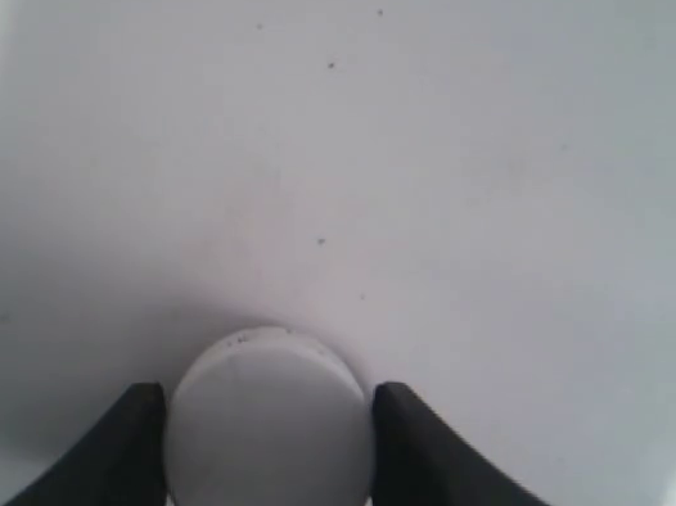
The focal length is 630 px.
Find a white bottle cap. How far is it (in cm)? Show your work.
Position in the image: (269, 441)
Edges: (165, 441), (372, 441)
Size in the image = 372 − 165 = 207 px
True size ≈ 3.4 cm
Depth = focal length × true size ÷ size in the image = 630 × 3.4 ÷ 207 = 10.3 cm
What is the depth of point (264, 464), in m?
0.095
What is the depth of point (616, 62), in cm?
12.3
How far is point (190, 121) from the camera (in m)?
0.122
